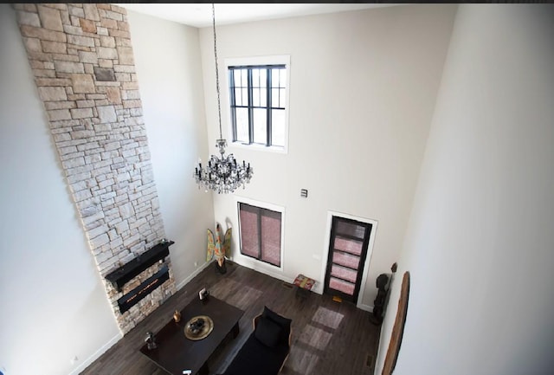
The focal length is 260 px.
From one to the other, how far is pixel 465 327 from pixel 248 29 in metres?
5.62

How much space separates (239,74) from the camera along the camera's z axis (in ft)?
19.0

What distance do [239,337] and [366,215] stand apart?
11.6 feet

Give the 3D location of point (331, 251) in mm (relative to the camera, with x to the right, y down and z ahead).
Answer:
(1215, 1438, 5938)

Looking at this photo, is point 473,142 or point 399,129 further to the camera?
point 399,129

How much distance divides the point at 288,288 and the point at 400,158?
4.06m

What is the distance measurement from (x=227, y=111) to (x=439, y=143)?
442 centimetres

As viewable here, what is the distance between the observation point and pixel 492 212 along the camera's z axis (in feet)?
4.12

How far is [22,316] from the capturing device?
12.6 ft

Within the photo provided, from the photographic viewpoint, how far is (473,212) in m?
1.47

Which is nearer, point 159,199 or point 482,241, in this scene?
point 482,241

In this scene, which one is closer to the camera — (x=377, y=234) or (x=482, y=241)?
(x=482, y=241)

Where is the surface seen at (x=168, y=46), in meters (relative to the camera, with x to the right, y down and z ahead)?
(-2.13, -2.77, 5.19)

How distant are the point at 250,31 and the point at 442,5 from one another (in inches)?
127

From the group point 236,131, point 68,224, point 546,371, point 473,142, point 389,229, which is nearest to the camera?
point 546,371

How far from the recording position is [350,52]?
14.8 ft

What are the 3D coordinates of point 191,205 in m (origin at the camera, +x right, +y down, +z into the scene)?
(-2.08, 0.44, 6.46)

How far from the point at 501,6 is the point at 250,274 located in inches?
270

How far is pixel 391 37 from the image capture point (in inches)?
163

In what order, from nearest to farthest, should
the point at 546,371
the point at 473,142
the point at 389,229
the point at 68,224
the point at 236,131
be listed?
the point at 546,371 → the point at 473,142 → the point at 68,224 → the point at 389,229 → the point at 236,131

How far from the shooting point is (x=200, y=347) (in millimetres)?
4629

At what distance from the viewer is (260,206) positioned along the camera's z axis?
21.0 ft

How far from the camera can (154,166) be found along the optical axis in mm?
5375
